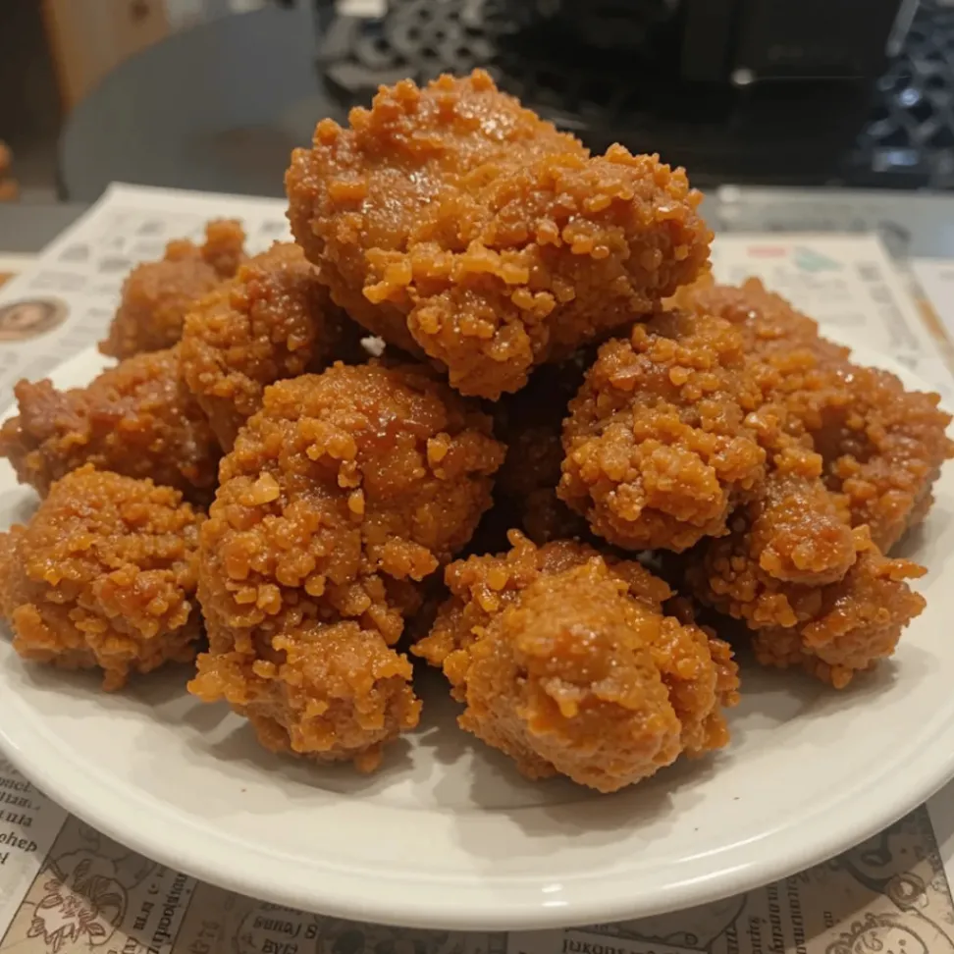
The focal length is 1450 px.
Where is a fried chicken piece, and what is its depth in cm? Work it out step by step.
Location: (486, 230)
Edges: (286, 188), (698, 271)
Size in pixels = sqrt((698 - 286)^2 + (271 - 188)^2) = 420 px
True size ≈ 9.0 cm
Depth = focal length * true size / size in pixels = 1450 * 9.0 / 420 = 31.1 cm
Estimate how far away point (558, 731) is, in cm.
27.2
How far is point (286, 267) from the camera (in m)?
0.346
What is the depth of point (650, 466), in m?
0.295
